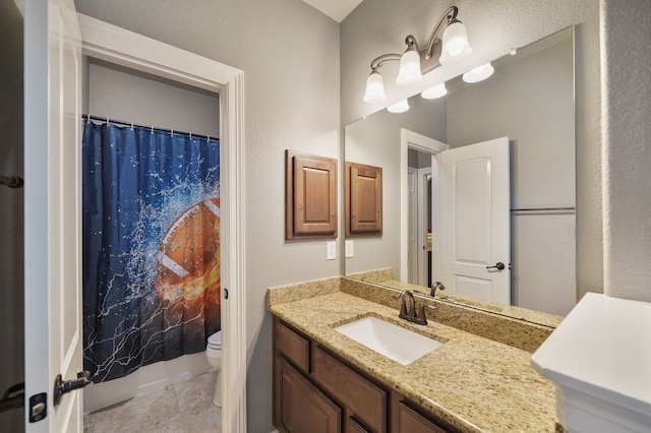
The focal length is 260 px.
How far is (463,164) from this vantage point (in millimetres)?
1230

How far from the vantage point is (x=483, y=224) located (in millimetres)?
1168

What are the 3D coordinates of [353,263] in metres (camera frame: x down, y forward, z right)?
(0.32, 1.79, 0.19)

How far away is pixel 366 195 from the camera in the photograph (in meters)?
1.75

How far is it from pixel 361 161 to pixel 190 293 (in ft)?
5.89

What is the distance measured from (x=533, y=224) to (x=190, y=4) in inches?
73.2

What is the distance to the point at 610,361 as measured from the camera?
16.8 inches

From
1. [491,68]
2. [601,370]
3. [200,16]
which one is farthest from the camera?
[200,16]

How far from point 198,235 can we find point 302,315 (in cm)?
139

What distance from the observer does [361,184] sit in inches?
69.7

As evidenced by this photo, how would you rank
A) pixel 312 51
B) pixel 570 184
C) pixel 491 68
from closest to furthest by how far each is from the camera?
pixel 570 184 < pixel 491 68 < pixel 312 51

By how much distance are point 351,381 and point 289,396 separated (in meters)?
0.60

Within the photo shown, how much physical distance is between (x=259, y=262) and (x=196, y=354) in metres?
1.48

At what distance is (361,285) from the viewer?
1.67 meters

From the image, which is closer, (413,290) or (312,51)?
(413,290)

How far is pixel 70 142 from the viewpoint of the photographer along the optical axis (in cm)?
86

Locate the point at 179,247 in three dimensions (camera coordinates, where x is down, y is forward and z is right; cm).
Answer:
(26, 219, -122)

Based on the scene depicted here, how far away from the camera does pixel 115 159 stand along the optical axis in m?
1.92

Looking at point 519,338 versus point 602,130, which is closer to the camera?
point 602,130

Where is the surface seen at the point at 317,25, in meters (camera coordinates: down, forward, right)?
(-1.29, 1.78, -0.05)

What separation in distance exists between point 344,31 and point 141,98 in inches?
66.3

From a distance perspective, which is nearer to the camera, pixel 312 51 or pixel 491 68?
pixel 491 68

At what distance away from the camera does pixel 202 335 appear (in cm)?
230
